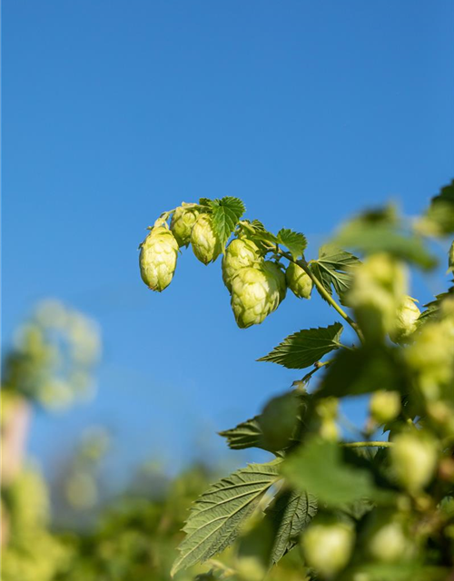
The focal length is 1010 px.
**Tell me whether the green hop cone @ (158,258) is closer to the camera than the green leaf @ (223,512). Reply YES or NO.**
NO

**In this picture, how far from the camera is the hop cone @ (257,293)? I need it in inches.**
20.0 inches or so.

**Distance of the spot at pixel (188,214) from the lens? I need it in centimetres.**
Around 58.9 centimetres.

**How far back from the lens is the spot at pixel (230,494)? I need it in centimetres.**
Its depth is about 47.9 centimetres.

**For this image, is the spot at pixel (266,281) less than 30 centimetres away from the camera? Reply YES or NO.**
NO

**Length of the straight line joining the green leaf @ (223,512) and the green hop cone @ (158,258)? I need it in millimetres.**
About 157 millimetres.

